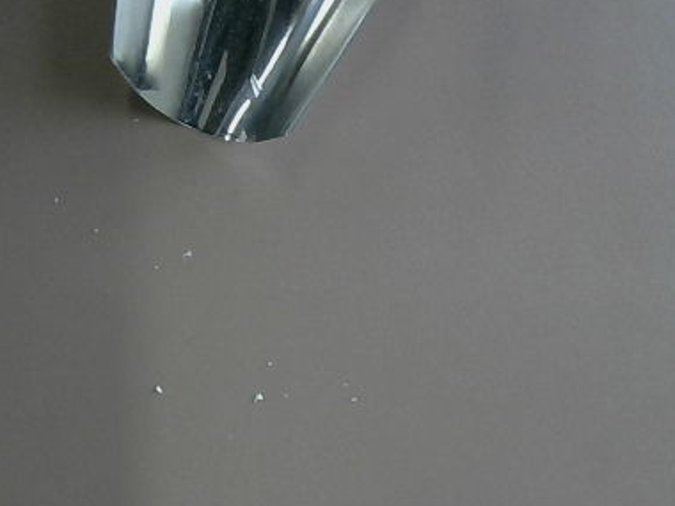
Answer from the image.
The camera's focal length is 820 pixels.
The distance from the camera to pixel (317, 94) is 312 millimeters.
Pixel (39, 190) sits 312 millimeters from the camera.
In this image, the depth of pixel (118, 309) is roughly 319 millimeters.
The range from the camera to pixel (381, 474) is 332 millimeters.
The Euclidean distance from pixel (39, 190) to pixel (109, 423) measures 95 millimeters.
